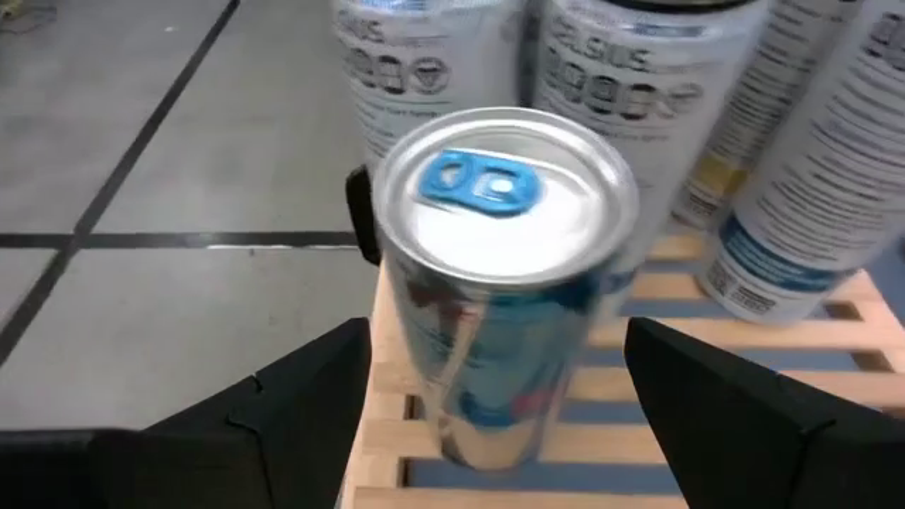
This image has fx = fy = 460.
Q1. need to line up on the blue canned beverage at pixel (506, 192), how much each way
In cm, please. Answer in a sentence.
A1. For a straight-on approach to the blue canned beverage at pixel (506, 192), shift the end effector 0.0 centimeters to the right and 3.5 centimeters up.

